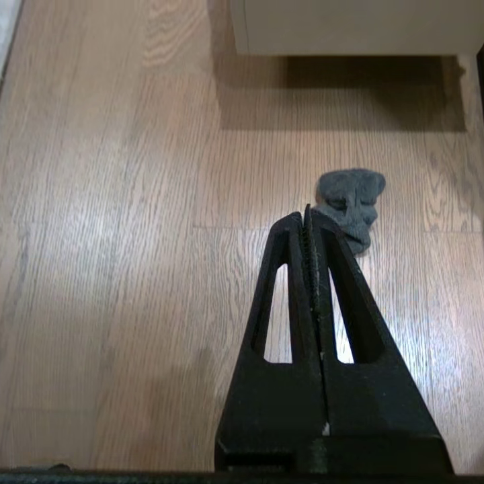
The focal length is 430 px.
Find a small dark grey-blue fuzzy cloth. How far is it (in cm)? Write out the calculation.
Location: (349, 189)
Edge pixels: (321, 201), (377, 215)
Apparent size = √((377 − 321)² + (215 − 201)²) = 58 px
True size ≈ 9.1 cm
Depth = focal length × true size ÷ apparent size = 430 × 9.1 ÷ 58 = 67.5 cm
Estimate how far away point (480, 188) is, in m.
0.733
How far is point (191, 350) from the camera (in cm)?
66.3
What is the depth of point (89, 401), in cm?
64.6
